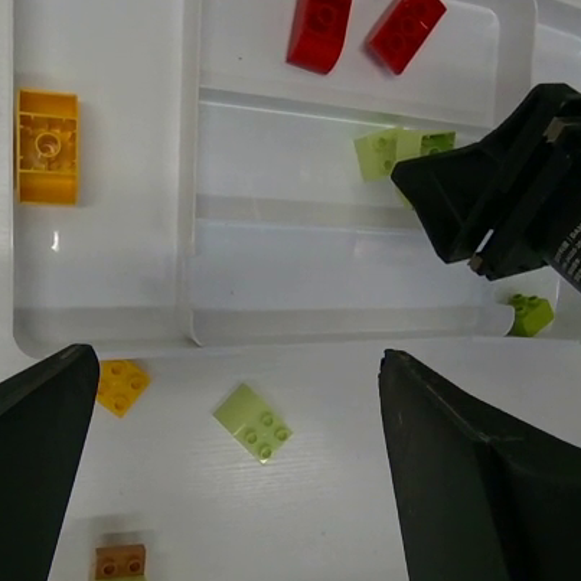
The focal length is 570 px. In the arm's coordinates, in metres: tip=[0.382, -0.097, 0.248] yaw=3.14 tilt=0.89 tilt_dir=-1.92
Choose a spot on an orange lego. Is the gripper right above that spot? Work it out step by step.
Orange lego: pixel (124, 381)
Where the gripper would land: (106, 300)
Error right in the picture ≈ 0.009 m
Error up in the picture ≈ -0.051 m
Picture right, in the arm's axes = (cos(yaw), sin(yaw)) = (cos(3.14), sin(3.14)) = (-1.000, 0.002)
Picture up, in the arm's axes = (-sin(yaw), cos(yaw)) = (-0.002, -1.000)
Move = error right × picture right + error up × picture up = 0.009 × (-1.000, 0.002) + (-0.051) × (-0.002, -1.000) = (-0.009, 0.051) m
Target = tip + move = (0.382, -0.097) + (-0.009, 0.051) = (0.373, -0.046) m
Distance to move = √((-0.009)² + 0.051²) = 0.052 m
Lined up (within 0.02 m)? 0.052 ≥ 0.02, so no
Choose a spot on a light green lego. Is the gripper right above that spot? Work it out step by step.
Light green lego: pixel (245, 414)
Where the gripper would land: (106, 300)
Error right in the picture ≈ 0.092 m
Error up in the picture ≈ -0.081 m
Picture right, in the arm's axes = (cos(yaw), sin(yaw)) = (cos(3.14), sin(3.14)) = (-1.000, 0.002)
Picture up, in the arm's axes = (-sin(yaw), cos(yaw)) = (-0.002, -1.000)
Move = error right × picture right + error up × picture up = 0.092 × (-1.000, 0.002) + (-0.081) × (-0.002, -1.000) = (-0.092, 0.081) m
Target = tip + move = (0.382, -0.097) + (-0.092, 0.081) = (0.290, -0.016) m
Distance to move = √((-0.092)² + 0.081²) = 0.123 m
Lined up (within 0.02 m)? 0.123 ≥ 0.02, so no
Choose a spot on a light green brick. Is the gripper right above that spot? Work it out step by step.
Light green brick: pixel (534, 312)
Where the gripper would land: (106, 300)
Error right in the picture ≈ 0.335 m
Error up in the picture ≈ -0.014 m
Picture right, in the arm's axes = (cos(yaw), sin(yaw)) = (cos(3.14), sin(3.14)) = (-1.000, 0.002)
Picture up, in the arm's axes = (-sin(yaw), cos(yaw)) = (-0.002, -1.000)
Move = error right × picture right + error up × picture up = 0.335 × (-1.000, 0.002) + (-0.014) × (-0.002, -1.000) = (-0.335, 0.015) m
Target = tip + move = (0.382, -0.097) + (-0.335, 0.015) = (0.047, -0.082) m
Distance to move = √((-0.335)² + 0.015²) = 0.335 m
Lined up (within 0.02 m)? 0.335 ≥ 0.02, so no
